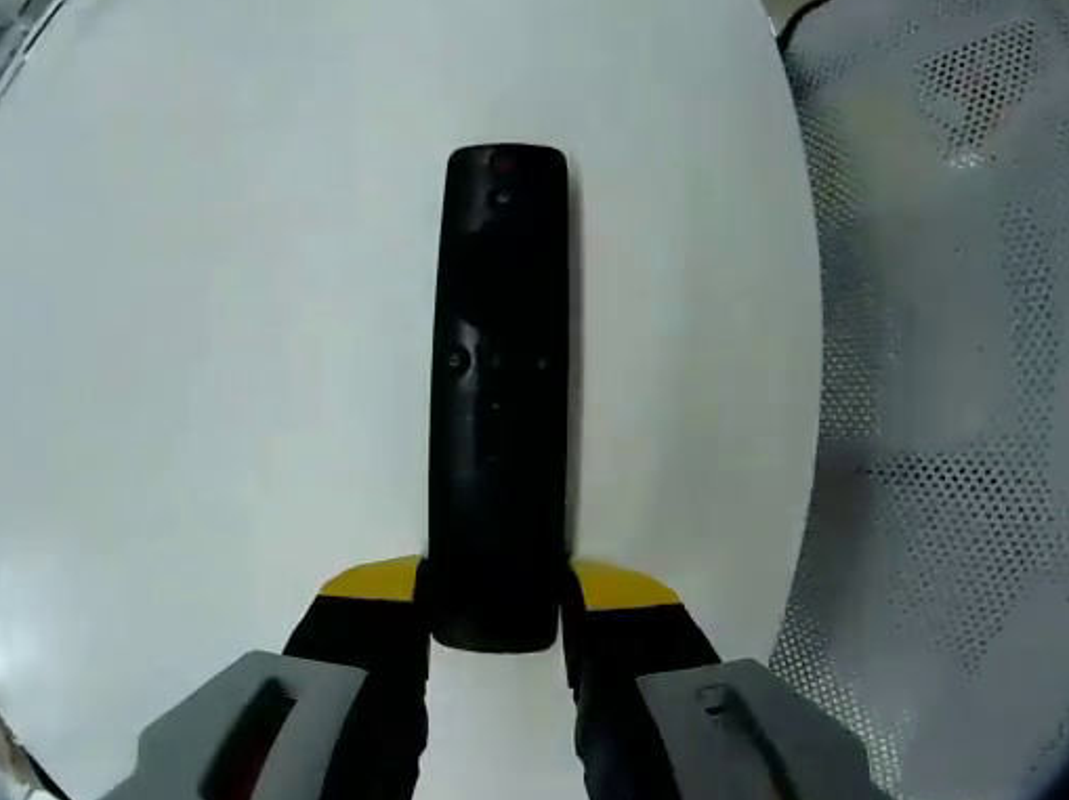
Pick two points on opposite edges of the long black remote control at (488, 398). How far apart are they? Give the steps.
Physical size ≈ 3.5 cm
Edges: (431, 398), (568, 399)
Size in pixels = √((568 - 431)² + (399 - 398)²) = 137 px
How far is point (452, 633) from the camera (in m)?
0.099
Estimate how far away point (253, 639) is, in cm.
12.1
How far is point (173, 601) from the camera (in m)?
0.124
